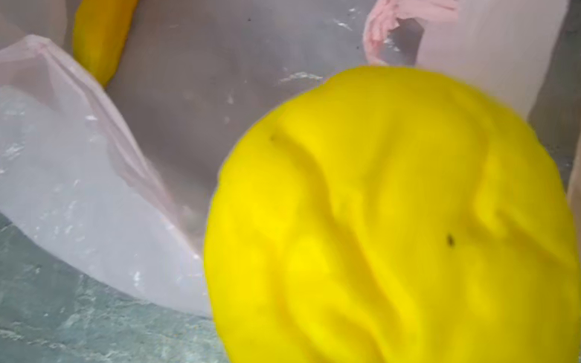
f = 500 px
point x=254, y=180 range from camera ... 78 millimeters.
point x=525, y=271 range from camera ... 65 millimeters.
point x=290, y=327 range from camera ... 72 millimeters.
